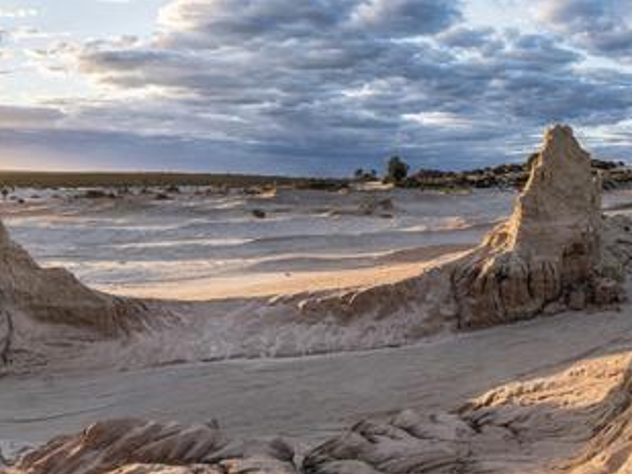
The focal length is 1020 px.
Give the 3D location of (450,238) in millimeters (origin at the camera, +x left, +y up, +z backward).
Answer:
(-4160, -31, -31416)

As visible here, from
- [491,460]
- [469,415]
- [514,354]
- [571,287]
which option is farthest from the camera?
[571,287]

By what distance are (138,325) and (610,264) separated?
7659 millimetres

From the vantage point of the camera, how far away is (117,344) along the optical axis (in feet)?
52.6

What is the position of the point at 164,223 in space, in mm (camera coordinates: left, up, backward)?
(5940, 528, -40546)

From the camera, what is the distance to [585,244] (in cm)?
1610

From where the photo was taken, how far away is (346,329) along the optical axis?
16099 millimetres

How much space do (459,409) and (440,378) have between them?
245cm

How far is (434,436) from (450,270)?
825 cm

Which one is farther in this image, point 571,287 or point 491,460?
point 571,287

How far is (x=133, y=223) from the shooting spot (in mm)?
40526

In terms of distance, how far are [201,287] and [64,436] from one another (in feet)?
34.5

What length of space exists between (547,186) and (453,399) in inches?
228

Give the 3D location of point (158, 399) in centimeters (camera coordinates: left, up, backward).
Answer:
(200, -206, -1316)

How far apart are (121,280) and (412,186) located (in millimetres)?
30111

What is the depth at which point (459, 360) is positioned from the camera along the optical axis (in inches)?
543

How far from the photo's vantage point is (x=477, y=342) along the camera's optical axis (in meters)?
14.8

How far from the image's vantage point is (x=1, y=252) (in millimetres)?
16123

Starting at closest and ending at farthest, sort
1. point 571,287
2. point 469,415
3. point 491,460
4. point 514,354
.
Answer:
1. point 491,460
2. point 469,415
3. point 514,354
4. point 571,287

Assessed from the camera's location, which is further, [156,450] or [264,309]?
[264,309]

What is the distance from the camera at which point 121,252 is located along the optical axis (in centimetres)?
3208

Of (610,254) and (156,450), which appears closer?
(156,450)

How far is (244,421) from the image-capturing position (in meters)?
11.8
